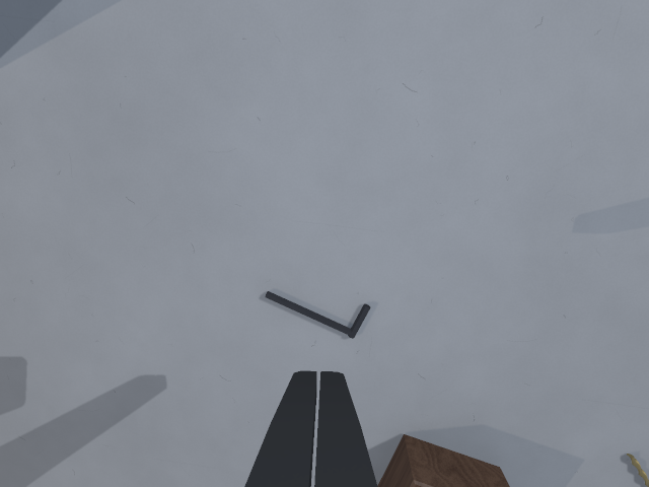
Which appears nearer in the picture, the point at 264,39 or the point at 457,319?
the point at 264,39

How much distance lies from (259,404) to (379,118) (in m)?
0.163

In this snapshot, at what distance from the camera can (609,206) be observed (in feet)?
0.474

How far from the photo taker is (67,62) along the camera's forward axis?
0.477 ft

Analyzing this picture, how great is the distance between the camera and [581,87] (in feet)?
0.440

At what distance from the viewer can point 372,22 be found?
0.134m

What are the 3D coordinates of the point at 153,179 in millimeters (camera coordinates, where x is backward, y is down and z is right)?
(-156, -31, -82)

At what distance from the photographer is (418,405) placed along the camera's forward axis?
17.6 cm

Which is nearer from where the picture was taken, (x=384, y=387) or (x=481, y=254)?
(x=481, y=254)

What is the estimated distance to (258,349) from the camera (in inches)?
6.85

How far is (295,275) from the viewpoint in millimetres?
162

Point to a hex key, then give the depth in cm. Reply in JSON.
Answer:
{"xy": [320, 318], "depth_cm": 16.4}

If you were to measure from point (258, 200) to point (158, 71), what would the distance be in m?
0.071

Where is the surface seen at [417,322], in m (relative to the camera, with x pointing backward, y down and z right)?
(-0.164, 0.040, 0.047)

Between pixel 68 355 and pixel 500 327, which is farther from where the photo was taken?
pixel 68 355

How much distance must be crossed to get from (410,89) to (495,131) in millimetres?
41

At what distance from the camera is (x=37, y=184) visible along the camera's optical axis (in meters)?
0.160

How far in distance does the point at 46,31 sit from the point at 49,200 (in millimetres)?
76
